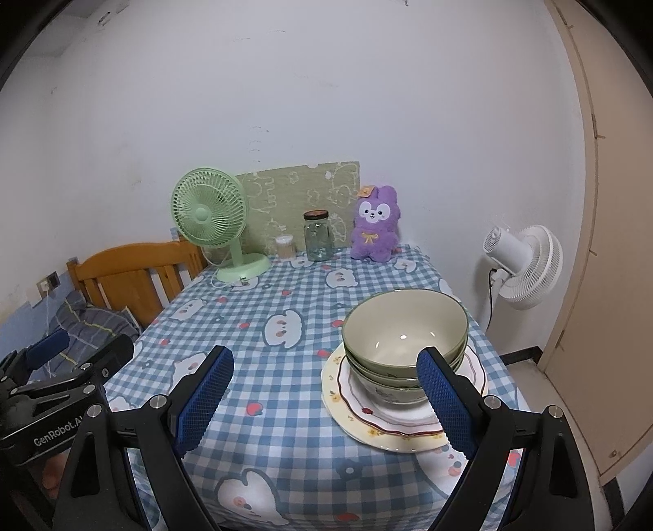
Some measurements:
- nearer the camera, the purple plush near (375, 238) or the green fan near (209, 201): green fan
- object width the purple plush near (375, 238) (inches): 4.8
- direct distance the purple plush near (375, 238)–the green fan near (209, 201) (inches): 17.4
